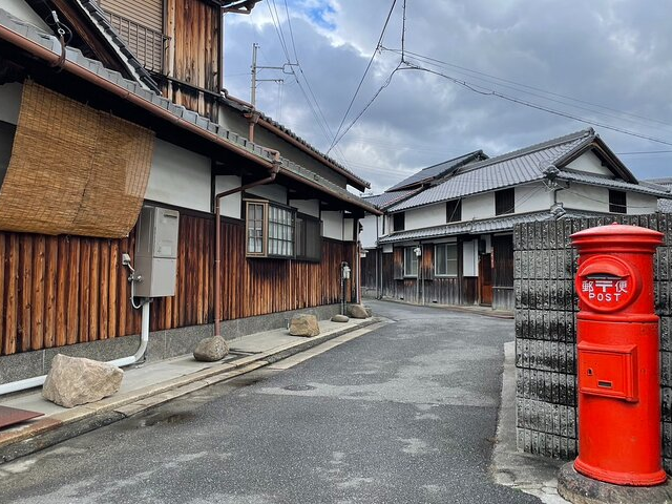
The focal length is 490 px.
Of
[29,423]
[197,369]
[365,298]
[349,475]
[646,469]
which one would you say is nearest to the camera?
[646,469]

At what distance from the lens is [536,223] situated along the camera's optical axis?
140 inches

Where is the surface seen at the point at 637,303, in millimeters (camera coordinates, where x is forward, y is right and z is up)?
(2754, 1719, -296)

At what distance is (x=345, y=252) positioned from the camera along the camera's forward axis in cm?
1398

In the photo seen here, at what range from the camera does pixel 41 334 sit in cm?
503

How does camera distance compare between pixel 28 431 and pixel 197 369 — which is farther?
pixel 197 369

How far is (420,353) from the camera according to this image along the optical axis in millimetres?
8181

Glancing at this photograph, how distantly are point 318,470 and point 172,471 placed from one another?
3.27 feet

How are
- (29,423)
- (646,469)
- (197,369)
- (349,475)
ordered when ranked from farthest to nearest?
(197,369)
(29,423)
(349,475)
(646,469)

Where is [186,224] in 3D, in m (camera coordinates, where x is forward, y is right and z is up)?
(7.26, -2.24, 0.42)

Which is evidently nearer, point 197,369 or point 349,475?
point 349,475

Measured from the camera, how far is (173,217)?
6616 millimetres

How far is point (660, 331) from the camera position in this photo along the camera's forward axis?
3.07m

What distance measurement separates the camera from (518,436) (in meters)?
3.56

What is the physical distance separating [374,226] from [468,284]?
7.97 meters

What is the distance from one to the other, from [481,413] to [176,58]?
7718 mm

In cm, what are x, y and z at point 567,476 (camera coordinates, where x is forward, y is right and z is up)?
(289, 138, -134)

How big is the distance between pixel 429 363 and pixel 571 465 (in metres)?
4.28

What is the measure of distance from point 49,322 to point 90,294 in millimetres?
601

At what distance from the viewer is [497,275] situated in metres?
17.3

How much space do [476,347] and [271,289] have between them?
13.4ft

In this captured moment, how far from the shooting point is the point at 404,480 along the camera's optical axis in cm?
318

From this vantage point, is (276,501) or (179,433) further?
(179,433)
